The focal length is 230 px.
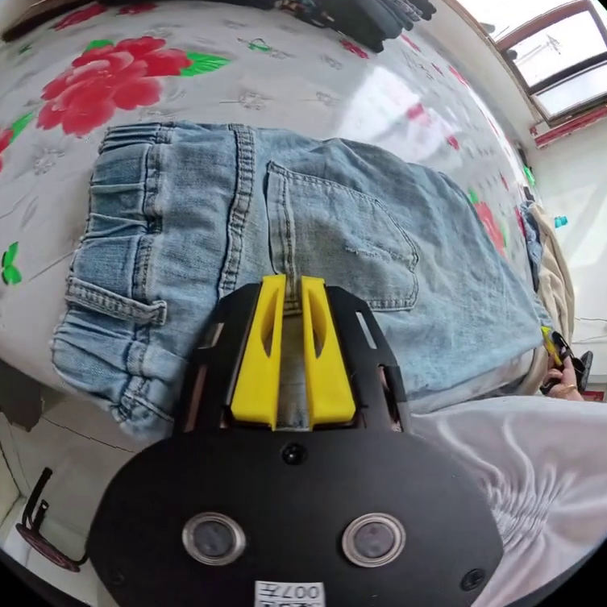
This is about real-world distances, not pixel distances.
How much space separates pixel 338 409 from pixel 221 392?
37mm

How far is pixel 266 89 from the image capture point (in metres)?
0.21

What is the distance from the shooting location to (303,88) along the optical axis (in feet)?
0.80

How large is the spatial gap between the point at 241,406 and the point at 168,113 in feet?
0.93

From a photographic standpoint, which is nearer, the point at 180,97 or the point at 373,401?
the point at 373,401

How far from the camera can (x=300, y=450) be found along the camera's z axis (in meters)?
0.05

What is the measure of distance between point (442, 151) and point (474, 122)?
0.70 metres

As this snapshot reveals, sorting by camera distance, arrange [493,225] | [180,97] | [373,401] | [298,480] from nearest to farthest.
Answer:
[298,480]
[373,401]
[180,97]
[493,225]

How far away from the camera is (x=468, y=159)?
484 millimetres

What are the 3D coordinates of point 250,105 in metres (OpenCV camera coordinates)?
(-0.066, -0.241, 0.205)

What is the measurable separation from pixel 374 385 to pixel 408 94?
68.8 centimetres

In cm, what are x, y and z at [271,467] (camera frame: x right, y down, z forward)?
(-0.8, 4.1, 4.8)

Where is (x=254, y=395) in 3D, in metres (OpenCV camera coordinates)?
(-0.016, 0.030, 0.069)

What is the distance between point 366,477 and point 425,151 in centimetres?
54.0

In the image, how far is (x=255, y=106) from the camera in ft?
0.68

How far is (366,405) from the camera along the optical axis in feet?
0.22

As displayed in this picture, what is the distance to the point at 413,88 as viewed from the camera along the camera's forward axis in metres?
0.41

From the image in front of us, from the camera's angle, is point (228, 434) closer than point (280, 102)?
Yes

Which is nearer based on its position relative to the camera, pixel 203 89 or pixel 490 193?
pixel 203 89

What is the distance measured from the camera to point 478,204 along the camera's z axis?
1.487 ft

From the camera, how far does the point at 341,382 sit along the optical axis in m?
0.07

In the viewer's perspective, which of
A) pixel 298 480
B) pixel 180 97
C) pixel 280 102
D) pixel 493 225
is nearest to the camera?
pixel 298 480

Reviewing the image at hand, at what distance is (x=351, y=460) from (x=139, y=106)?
0.33m
